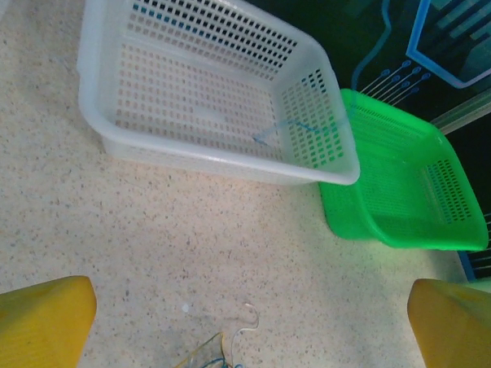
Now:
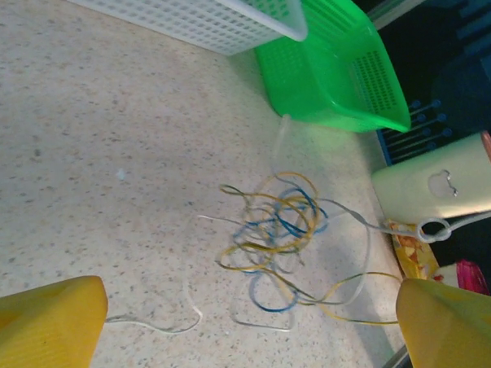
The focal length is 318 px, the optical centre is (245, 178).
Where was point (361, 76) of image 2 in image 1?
[431, 182]
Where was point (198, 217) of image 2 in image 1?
[246, 346]
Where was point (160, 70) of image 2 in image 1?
[228, 208]
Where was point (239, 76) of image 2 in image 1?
[299, 201]
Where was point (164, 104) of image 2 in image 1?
[227, 239]
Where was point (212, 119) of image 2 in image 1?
[270, 247]
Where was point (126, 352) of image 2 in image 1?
out of view
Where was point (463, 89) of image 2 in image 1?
out of view
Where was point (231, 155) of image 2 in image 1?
[284, 282]
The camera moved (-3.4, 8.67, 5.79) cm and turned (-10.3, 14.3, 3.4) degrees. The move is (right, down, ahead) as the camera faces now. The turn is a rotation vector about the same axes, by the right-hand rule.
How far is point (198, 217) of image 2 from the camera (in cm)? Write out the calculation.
Same point in image 1: (246, 346)
Lens distortion: small
Without the rotation = (246, 346) rotated by (10.3, -14.3, -3.4) degrees = (176, 284)
Parallax in y = 284 - 217 = 67 px
Pixels from centre = 284 - 178 = 106 px
Depth = (focal length * move down - pixels from centre * move ahead) / parallax = (318 * 8.67 - 106 * 5.79) / 67 = (2757.06 - 613.74) / 67 = 2143.32 / 67 = 32.0 cm
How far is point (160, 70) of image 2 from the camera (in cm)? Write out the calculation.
Same point in image 1: (228, 208)
Lens distortion: small
Without the rotation = (228, 208) rotated by (10.3, -14.3, -3.4) degrees = (146, 154)
Parallax in y = 154 - 70 = 84 px
Pixels from centre = 154 - 178 = -24 px
Depth = (focal length * move down - pixels from centre * move ahead) / parallax = (318 * 8.67 - (-24) * 5.79) / 84 = (2757.06 - (-138.96)) / 84 = 2896.02 / 84 = 34.5 cm
